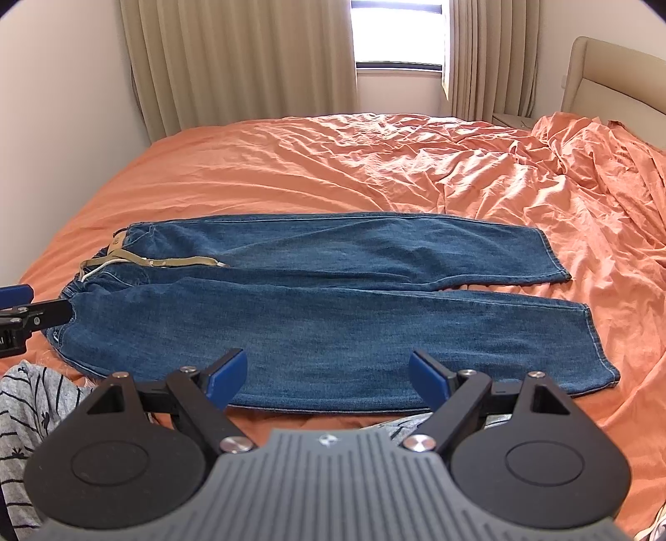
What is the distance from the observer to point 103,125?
1.270 m

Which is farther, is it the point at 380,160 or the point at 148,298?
the point at 380,160

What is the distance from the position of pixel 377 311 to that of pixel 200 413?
0.390 meters

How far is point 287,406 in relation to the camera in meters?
0.329

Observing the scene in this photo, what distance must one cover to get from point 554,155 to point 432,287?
2.733 feet

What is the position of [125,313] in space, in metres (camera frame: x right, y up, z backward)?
(-0.337, -0.056, -0.432)

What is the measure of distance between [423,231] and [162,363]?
51.4cm

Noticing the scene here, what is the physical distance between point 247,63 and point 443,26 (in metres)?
1.214

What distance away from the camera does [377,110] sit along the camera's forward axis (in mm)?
1764

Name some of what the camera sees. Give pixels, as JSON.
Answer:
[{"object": "grey striped garment", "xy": [38, 400]}]

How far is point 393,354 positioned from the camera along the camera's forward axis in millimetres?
384

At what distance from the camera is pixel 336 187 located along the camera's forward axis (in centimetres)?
70.8

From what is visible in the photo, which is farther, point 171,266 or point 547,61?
point 547,61

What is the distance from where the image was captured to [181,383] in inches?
3.21

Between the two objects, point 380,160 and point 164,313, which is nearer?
point 164,313

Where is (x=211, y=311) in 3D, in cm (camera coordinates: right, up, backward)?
(-17.8, -4.8, -44.6)

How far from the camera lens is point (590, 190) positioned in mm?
682

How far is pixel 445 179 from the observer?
0.716m
